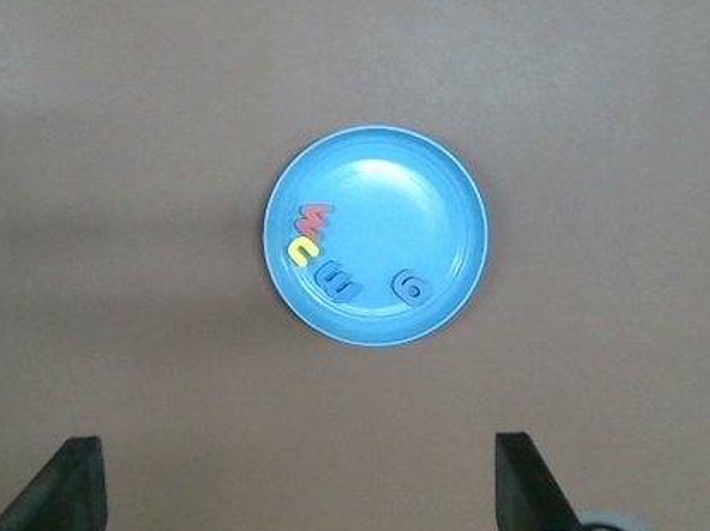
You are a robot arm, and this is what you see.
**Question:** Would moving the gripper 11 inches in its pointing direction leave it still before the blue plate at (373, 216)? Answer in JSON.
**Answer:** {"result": true}

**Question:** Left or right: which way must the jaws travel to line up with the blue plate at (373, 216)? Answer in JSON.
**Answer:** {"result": "right"}

